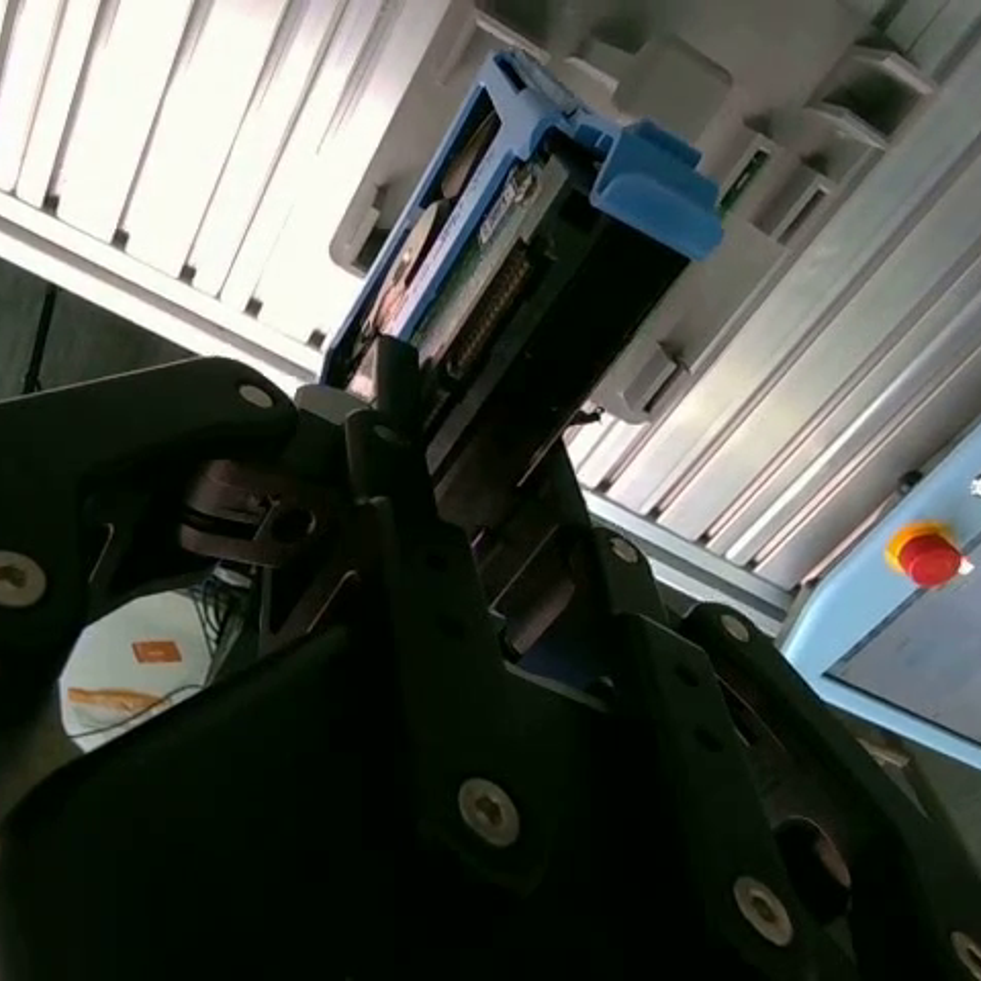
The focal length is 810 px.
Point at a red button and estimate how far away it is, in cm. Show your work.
Position in the image: (928, 561)
Opposite edges: (907, 575), (951, 546)
Size in pixels = sqrt((951 - 907)**2 + (575 - 546)**2) = 53 px
Physical size ~ 2.8 cm
Distance = focal length * physical size / size in pixels = 810 * 2.8 / 53 = 42.8 cm
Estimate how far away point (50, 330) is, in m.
1.367
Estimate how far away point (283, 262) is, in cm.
44.1
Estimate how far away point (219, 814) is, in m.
0.065
